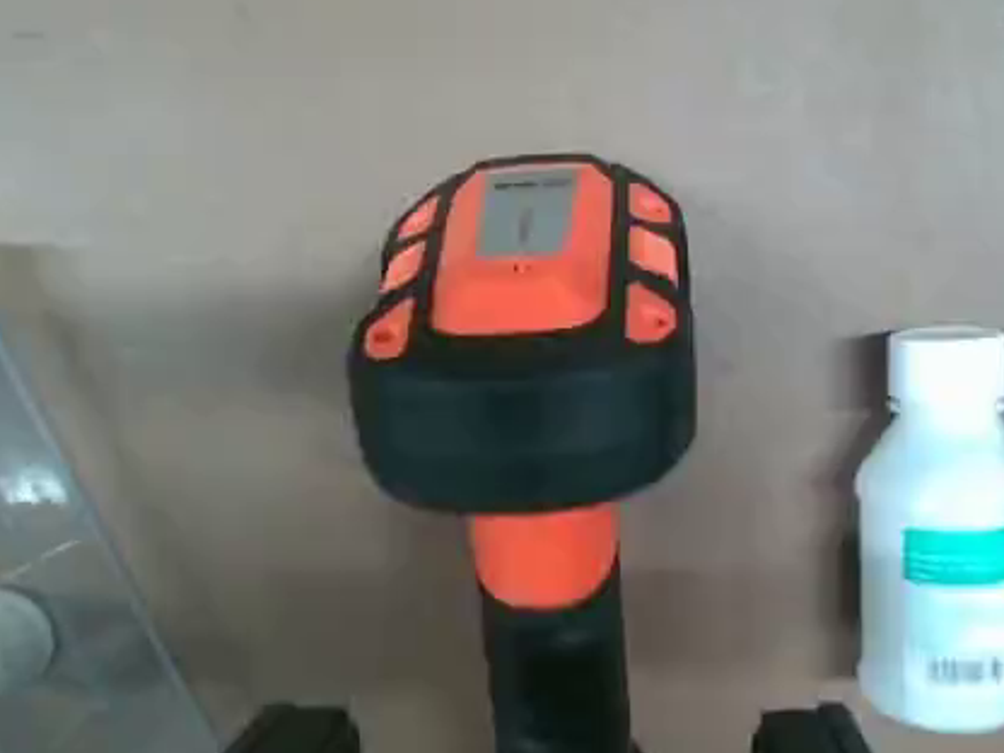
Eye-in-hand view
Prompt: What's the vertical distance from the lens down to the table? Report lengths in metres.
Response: 0.253

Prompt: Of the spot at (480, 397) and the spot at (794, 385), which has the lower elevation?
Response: spot at (794, 385)

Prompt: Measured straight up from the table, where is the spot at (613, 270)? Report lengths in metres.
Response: 0.065

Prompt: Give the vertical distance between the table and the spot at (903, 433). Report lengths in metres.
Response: 0.025

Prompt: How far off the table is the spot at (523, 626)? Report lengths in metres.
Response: 0.076

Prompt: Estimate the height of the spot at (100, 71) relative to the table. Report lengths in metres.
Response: 0.000

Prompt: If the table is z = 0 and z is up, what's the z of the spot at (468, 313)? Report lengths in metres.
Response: 0.079

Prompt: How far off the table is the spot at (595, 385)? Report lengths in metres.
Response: 0.094

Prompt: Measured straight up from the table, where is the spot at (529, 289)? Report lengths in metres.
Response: 0.076

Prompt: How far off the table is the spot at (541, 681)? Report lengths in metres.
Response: 0.075

